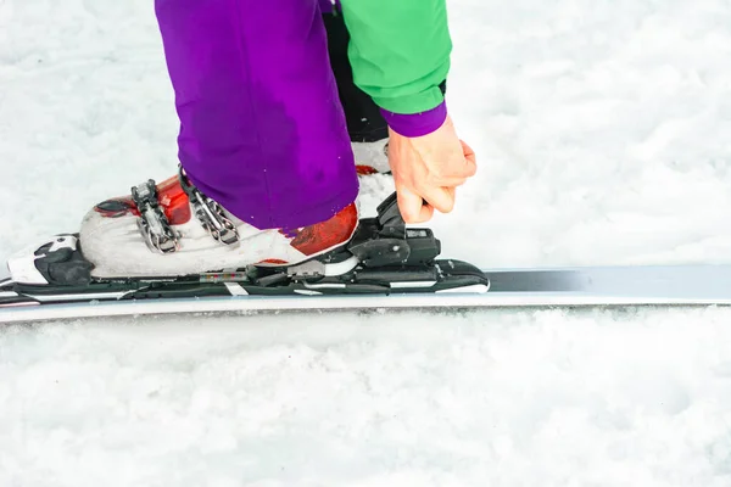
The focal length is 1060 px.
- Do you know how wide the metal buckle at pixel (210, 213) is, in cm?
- Looks like 3.3 centimetres.
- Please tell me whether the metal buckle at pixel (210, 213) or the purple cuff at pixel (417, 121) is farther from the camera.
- The farther one is the metal buckle.
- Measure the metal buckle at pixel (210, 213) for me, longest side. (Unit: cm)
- About 11.6 centimetres, I think.
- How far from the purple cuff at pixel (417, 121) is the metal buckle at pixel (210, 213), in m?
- Close to 0.320 metres.
